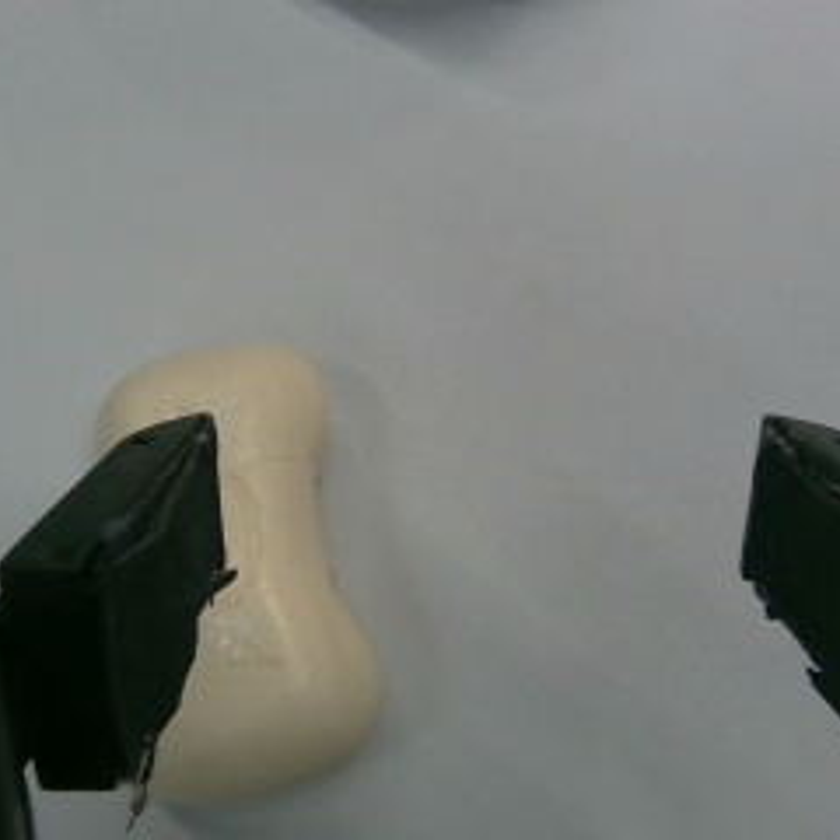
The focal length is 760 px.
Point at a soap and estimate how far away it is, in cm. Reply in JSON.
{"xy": [278, 712], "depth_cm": 13.8}
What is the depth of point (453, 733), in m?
0.16
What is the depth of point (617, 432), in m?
0.19
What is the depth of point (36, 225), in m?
0.21
